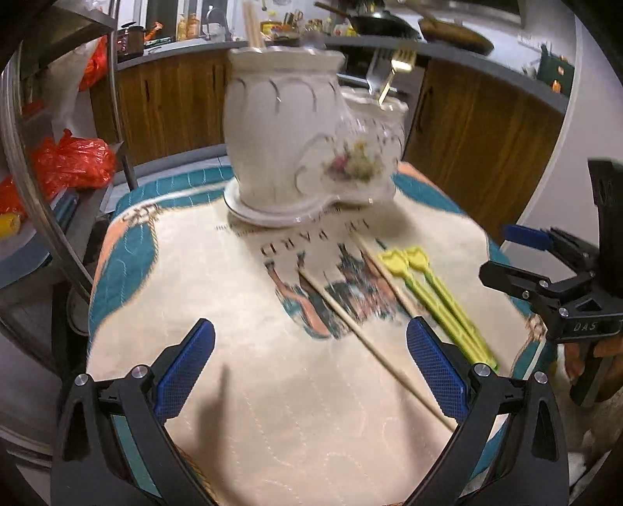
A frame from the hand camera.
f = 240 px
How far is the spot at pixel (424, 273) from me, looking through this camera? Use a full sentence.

The range from the camera to the spot at pixel (424, 273) is 19.6 centimetres.

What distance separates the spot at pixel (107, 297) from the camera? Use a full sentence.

The spot at pixel (107, 297) sits 14.1 centimetres from the camera.

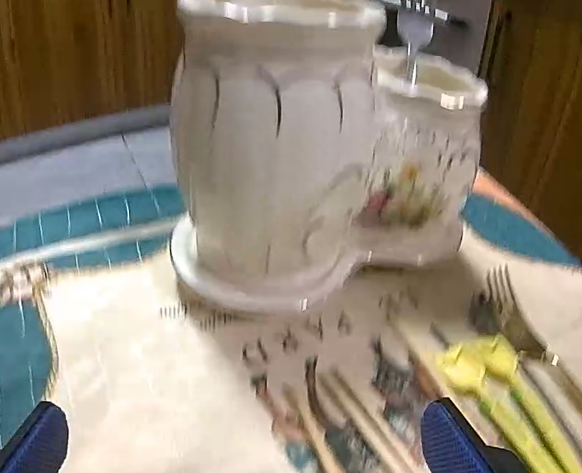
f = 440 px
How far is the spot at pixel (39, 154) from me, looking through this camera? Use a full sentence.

The range from the camera to the spot at pixel (39, 154) is 140.0 centimetres.

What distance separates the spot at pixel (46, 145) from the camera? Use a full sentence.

The spot at pixel (46, 145) sits 139.2 centimetres from the camera.

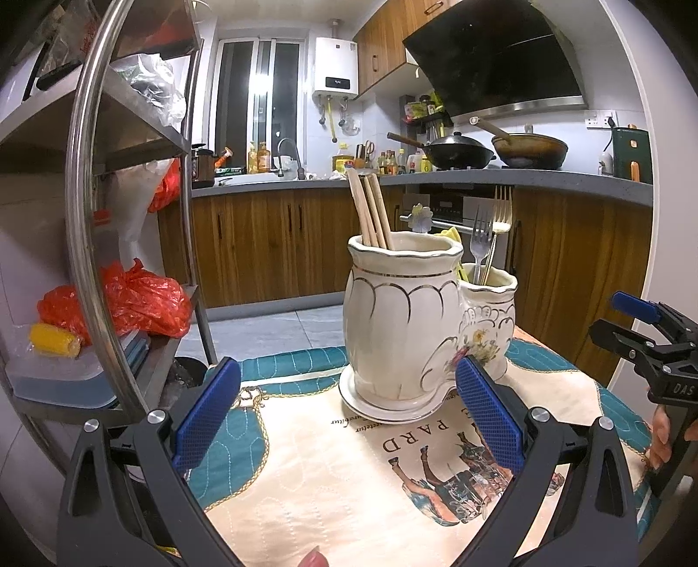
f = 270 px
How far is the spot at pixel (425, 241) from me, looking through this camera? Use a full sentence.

The range from the camera to the spot at pixel (425, 241) is 22.1 centimetres.

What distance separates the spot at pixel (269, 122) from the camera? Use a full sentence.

The spot at pixel (269, 122) sits 183.3 centimetres from the camera.

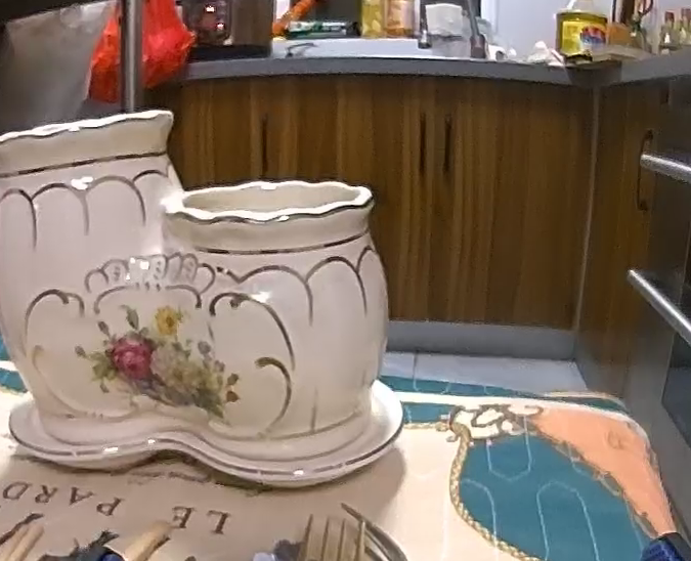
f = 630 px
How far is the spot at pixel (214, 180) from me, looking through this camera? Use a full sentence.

The range from the camera to the spot at pixel (214, 180) is 167.0 centimetres.

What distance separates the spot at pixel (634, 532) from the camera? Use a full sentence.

The spot at pixel (634, 532) sits 21.4 centimetres from the camera.

